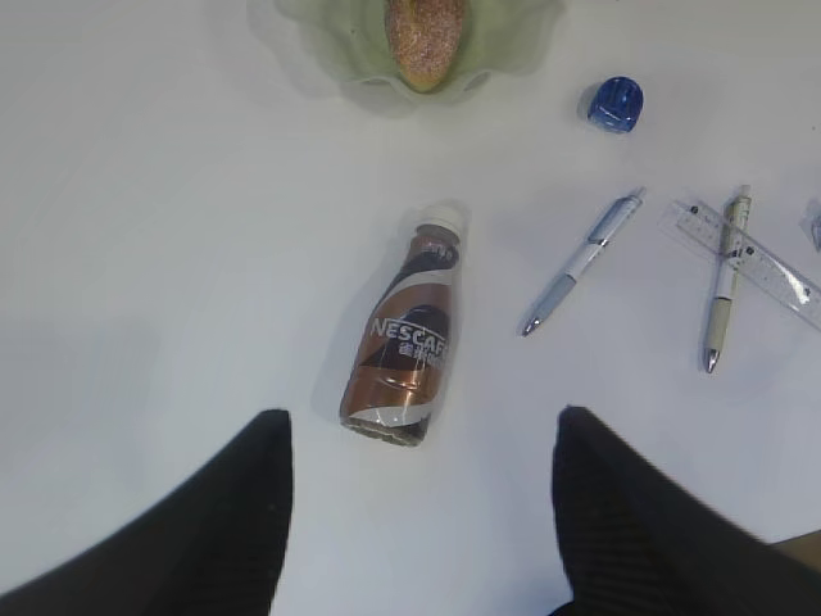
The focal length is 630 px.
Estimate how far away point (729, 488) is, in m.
0.428
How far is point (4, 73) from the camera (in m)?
0.509
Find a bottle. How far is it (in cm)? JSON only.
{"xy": [391, 398], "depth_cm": 38.3}
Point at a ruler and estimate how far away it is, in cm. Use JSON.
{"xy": [694, 221], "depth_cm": 47.8}
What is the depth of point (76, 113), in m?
0.499
